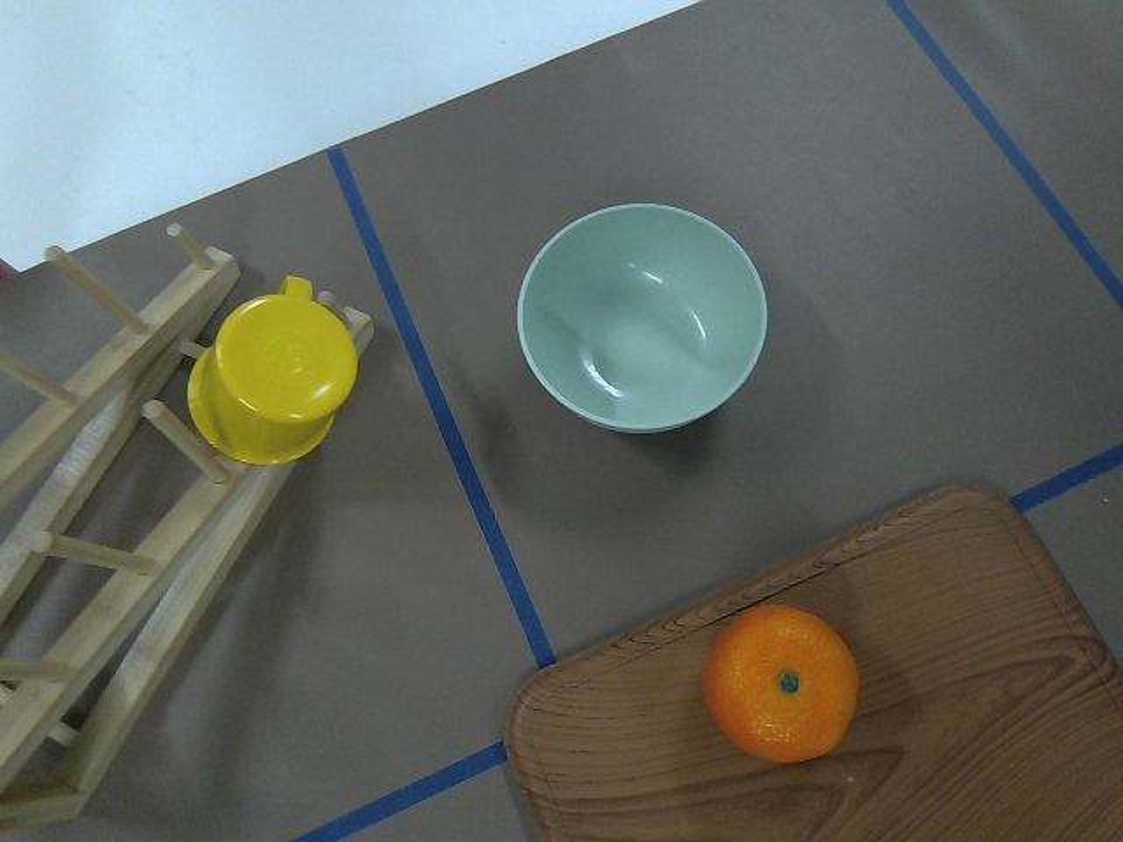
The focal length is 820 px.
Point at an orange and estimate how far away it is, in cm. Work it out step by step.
Pixel: (781, 670)
Opposite edges: (707, 659), (855, 708)
Apparent span = sqrt((855 - 707)^2 + (708 - 659)^2) = 156 px
True span: about 6.9 cm
Distance from the camera = focal length * true span / apparent span = 820 * 6.9 / 156 = 36.3 cm
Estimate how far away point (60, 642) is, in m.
0.377
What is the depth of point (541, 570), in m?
0.459
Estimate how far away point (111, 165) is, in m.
0.683
